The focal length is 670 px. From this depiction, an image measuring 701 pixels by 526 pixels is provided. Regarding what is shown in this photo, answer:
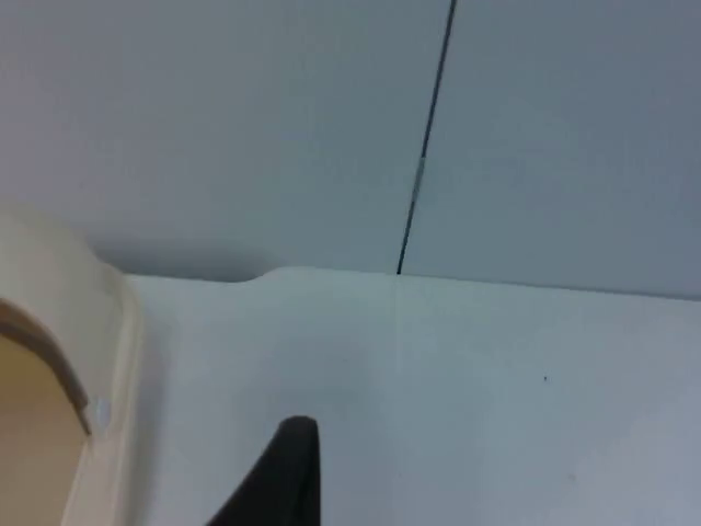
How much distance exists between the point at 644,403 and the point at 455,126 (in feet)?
0.958

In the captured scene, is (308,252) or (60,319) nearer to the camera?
(60,319)

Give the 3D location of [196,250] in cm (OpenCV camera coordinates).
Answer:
(-14.8, -3.1, 64.8)

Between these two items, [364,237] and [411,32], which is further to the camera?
[364,237]

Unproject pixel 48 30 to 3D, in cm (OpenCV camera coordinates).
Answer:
(-21.5, -18.0, 48.1)

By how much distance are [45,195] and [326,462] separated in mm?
343

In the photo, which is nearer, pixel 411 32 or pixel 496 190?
pixel 411 32

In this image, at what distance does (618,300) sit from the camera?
0.673m

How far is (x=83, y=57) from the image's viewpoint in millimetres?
497

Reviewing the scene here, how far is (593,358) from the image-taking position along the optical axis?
2.020 ft

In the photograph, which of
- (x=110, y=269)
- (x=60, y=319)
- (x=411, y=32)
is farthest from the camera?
(x=411, y=32)

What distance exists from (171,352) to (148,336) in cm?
2.7

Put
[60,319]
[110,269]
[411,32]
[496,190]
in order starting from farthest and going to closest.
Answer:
[496,190]
[411,32]
[110,269]
[60,319]

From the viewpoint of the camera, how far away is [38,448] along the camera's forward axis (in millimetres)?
326

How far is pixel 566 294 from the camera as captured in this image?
2.204 feet

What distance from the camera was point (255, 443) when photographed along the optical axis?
0.519m

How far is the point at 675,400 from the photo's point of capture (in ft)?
1.943

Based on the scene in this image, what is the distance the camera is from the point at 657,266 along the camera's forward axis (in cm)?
65.1

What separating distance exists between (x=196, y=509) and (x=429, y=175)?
0.324 metres

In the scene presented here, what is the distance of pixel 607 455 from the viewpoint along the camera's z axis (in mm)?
545

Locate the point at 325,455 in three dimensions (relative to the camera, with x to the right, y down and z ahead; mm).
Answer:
(-18, 134, 518)

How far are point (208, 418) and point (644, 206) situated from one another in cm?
41.6

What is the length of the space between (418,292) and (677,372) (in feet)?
0.805
